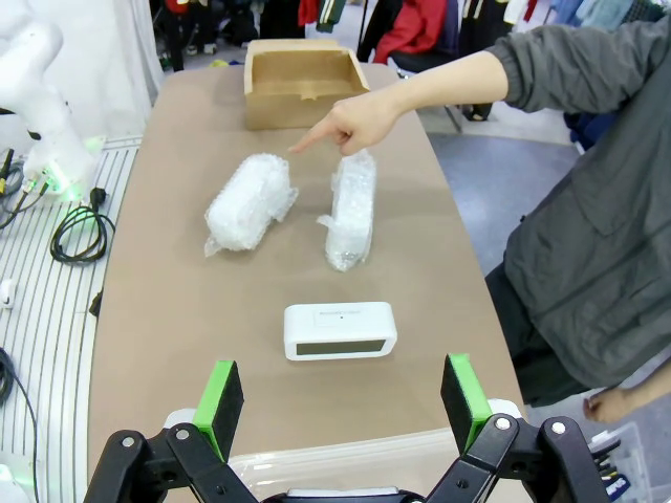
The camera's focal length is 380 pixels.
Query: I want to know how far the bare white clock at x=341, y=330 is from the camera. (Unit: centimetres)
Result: Estimated at 43.8 cm.
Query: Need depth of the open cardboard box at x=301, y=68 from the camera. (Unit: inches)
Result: It's about 32.3 in away.
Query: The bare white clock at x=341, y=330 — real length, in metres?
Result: 0.131 m or so.
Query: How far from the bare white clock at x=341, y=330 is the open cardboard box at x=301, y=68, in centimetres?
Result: Around 66.0 cm, point to point.
